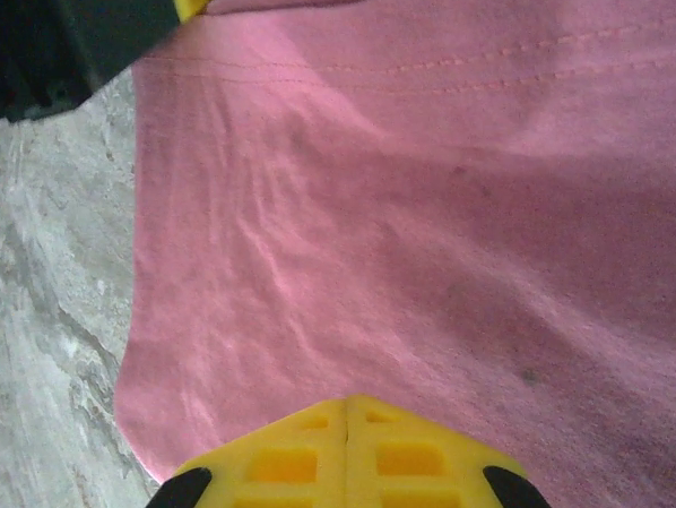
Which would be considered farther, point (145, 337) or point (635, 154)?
point (145, 337)

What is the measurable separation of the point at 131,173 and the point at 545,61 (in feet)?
0.703

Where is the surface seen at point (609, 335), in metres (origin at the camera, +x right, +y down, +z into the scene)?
(0.057, 0.017, 0.092)

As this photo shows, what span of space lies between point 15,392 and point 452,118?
506 mm

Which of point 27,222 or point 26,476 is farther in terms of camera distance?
point 26,476

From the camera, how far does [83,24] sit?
0.127 m

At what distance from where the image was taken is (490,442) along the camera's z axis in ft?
0.359

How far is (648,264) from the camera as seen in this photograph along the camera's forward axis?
0.087 m

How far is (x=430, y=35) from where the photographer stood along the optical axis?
11.7cm

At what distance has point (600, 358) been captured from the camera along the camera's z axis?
93mm

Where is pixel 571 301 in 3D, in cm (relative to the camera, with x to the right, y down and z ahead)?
(5.2, 1.0, 9.6)

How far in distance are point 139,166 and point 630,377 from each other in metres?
0.211

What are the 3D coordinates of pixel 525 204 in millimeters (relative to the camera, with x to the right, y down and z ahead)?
(44, -12, 103)

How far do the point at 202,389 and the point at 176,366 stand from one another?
0.069 ft

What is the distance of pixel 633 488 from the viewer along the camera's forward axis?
8.9cm

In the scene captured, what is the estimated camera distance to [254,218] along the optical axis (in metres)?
0.161

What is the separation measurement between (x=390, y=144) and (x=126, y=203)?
181mm

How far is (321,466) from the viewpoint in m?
0.065

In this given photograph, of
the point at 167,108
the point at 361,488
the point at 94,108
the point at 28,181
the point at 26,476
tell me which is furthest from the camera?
the point at 26,476

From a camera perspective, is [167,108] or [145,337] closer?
[167,108]

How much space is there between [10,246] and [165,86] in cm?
34.4

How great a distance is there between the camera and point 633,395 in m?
0.089

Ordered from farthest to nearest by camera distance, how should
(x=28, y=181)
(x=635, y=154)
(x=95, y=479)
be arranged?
(x=28, y=181) > (x=95, y=479) > (x=635, y=154)
